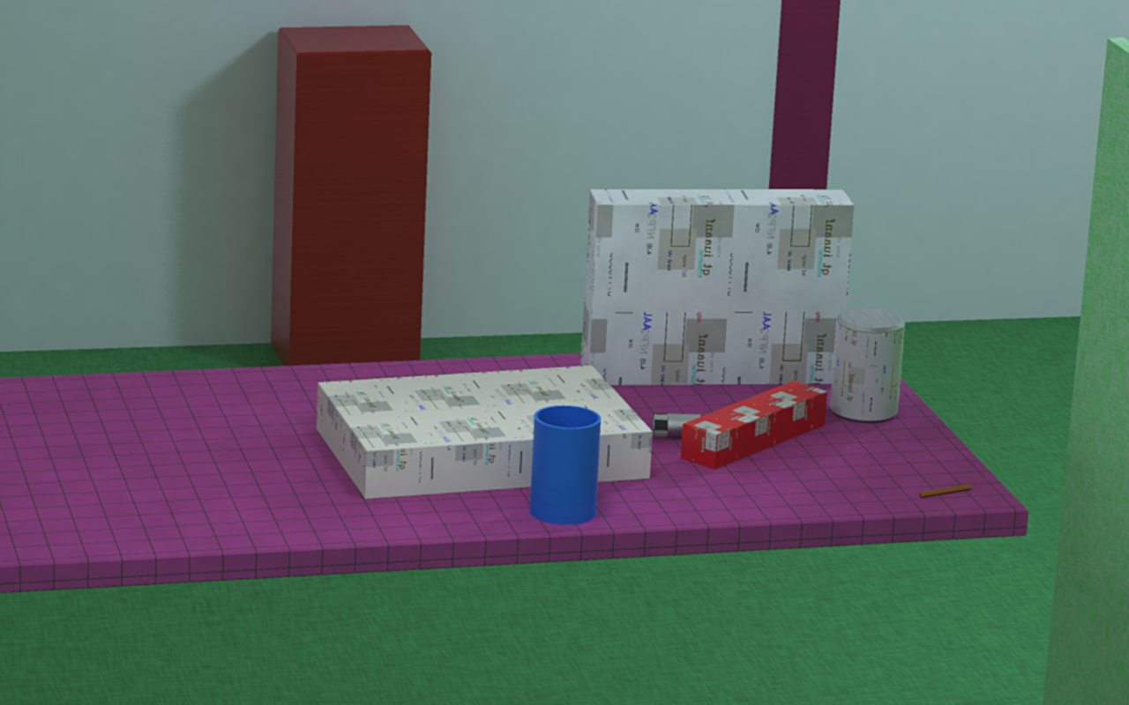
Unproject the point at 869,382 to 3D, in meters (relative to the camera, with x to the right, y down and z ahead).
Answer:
(0.329, 0.032, 4.228)

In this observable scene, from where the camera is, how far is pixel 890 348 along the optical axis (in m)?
4.222

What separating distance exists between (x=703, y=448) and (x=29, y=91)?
253.0 cm

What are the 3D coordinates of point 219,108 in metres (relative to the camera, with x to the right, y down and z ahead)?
(-0.568, -0.401, 6.439)

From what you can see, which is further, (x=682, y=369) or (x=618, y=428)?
(x=682, y=369)

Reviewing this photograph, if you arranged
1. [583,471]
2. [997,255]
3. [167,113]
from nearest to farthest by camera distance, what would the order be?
1. [583,471]
2. [167,113]
3. [997,255]

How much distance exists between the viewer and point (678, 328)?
169.72 inches

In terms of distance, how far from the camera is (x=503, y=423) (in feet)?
13.269

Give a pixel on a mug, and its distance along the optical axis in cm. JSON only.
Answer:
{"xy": [564, 464], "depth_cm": 391.0}

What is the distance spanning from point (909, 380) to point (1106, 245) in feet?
6.864

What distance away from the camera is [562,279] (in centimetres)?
668.2

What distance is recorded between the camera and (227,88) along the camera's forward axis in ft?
21.097

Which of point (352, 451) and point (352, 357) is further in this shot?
point (352, 357)

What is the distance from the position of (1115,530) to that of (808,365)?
1.430 feet

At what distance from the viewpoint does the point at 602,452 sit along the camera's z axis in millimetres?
4035

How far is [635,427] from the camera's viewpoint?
405.1 centimetres

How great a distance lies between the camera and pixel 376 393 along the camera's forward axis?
4110mm

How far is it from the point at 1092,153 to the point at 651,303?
8.796 feet
